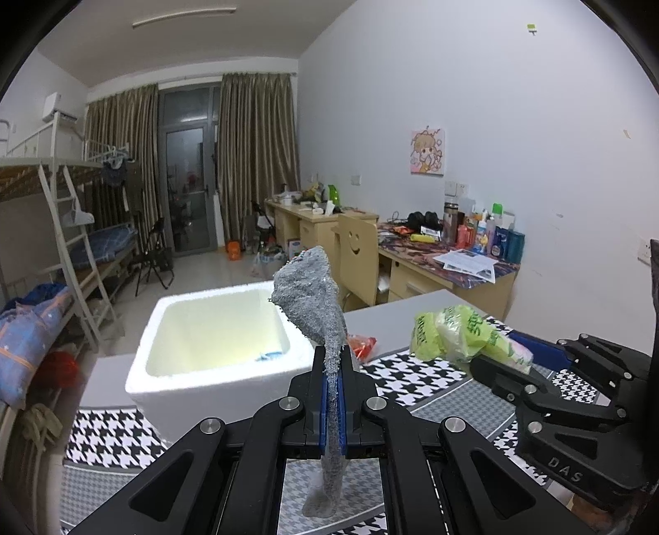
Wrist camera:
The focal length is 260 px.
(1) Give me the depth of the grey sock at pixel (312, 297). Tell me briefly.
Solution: 11.1 centimeters or so.
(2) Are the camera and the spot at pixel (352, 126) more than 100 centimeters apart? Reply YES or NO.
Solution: YES
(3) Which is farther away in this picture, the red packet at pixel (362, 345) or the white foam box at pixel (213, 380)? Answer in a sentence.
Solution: The red packet sits farther back.
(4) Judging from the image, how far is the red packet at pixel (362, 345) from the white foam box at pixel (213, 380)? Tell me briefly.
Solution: roughly 29.7 centimeters
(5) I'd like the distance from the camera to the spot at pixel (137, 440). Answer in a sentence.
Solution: I'd say 21.8 centimeters.
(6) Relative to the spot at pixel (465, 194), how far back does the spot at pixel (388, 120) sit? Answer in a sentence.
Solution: The spot at pixel (388, 120) sits 44.9 centimeters further back.
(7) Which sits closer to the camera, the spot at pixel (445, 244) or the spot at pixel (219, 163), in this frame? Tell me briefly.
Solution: Closer: the spot at pixel (445, 244)
